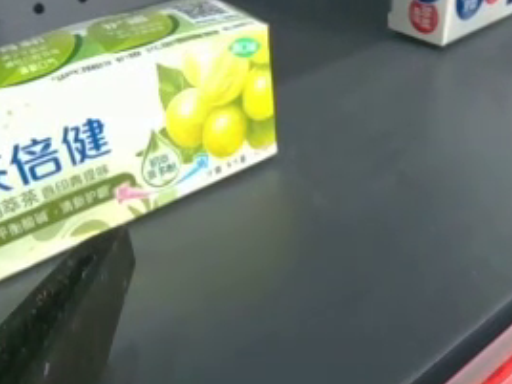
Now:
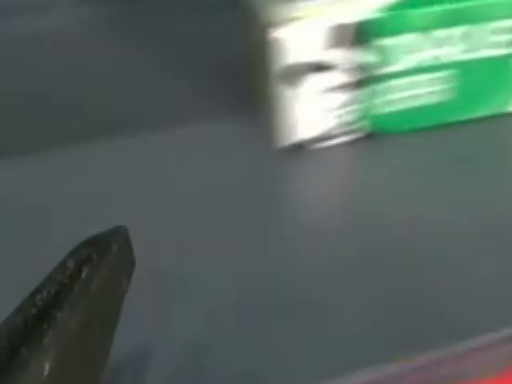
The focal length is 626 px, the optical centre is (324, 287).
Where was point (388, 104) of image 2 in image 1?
out of view
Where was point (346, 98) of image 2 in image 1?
out of view
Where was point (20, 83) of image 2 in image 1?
out of view
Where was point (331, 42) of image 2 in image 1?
out of view
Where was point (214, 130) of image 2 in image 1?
out of view
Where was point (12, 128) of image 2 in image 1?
out of view
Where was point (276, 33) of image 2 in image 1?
out of view
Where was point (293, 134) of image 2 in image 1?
out of view
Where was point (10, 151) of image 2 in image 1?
out of view
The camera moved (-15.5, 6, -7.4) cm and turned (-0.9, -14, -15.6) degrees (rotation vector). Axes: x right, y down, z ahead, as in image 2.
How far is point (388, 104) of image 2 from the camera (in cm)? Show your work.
In image 1: out of view, so can't triangulate
Depth ≈ 26.5 cm
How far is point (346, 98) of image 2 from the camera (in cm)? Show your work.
In image 1: out of view, so can't triangulate
Depth ≈ 25.7 cm
